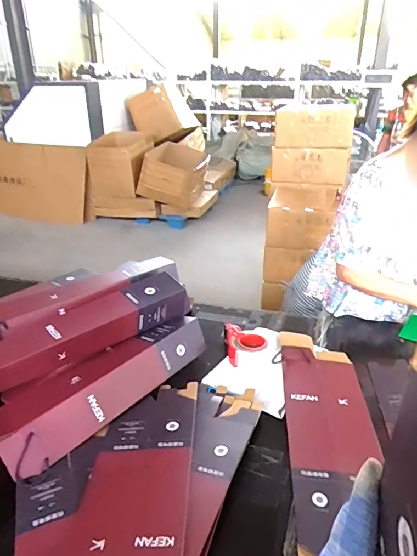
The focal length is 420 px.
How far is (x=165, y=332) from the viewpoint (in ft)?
3.52

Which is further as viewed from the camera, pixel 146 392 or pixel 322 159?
pixel 322 159

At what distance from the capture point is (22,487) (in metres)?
0.77

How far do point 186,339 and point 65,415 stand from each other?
1.148ft

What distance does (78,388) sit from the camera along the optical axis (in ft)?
2.97

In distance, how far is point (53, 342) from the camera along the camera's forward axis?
3.081 feet

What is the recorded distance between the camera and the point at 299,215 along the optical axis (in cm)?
206.6

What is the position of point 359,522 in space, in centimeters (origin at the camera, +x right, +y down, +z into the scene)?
(10.2, 16.5, 28.0)

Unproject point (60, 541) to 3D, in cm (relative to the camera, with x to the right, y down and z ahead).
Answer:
(-24.3, 43.3, 68.3)

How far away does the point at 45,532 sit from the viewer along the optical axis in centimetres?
70.5

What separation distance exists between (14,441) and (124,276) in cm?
49.9

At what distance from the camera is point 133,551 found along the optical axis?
0.65 m

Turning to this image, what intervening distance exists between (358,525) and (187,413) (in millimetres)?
689

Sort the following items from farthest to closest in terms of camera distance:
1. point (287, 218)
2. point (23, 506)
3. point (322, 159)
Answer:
point (322, 159)
point (287, 218)
point (23, 506)

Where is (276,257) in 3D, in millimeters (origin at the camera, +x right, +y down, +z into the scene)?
(375, -113, 2281)

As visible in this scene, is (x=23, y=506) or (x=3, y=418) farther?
(x=3, y=418)

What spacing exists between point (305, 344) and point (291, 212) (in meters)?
1.04

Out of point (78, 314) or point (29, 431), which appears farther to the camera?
point (78, 314)

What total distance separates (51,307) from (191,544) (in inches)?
25.21

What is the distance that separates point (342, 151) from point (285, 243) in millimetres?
676

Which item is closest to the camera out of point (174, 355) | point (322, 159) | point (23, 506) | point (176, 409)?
point (23, 506)

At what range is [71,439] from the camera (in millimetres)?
858

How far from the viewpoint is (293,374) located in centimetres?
106.3
